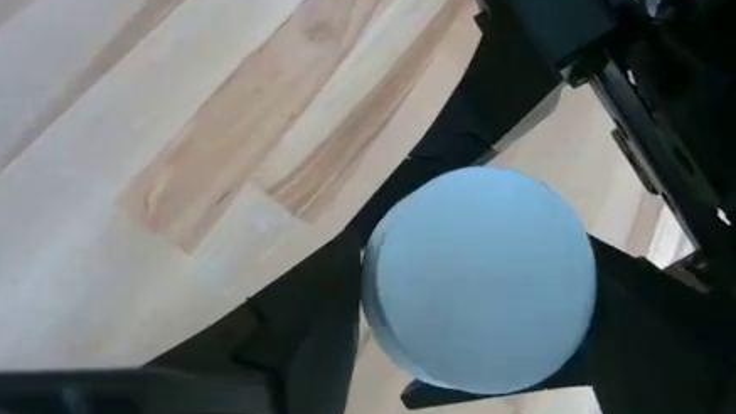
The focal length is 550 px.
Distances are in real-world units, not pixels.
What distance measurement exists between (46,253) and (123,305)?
0.131 feet

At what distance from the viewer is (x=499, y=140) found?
115mm

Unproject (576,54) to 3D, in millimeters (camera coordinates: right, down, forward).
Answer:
(42, -31, 106)

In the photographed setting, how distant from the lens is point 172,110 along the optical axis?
0.288 meters

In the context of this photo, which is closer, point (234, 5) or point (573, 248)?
point (573, 248)

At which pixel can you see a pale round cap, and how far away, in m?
[477,278], 0.088 m

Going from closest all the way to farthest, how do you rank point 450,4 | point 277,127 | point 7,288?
point 7,288 → point 277,127 → point 450,4

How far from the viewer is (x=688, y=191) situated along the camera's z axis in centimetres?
11.2

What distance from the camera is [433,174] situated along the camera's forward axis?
122mm

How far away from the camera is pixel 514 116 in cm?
11.2

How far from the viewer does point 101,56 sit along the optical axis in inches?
10.99

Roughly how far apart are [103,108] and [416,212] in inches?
9.30

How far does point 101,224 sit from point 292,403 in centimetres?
23.4

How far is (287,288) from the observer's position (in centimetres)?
8.1

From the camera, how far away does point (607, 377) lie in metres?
0.087

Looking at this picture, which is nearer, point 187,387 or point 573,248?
point 187,387

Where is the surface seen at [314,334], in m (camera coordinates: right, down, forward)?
(-0.007, 0.016, 0.072)

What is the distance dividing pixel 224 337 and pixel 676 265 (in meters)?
0.105
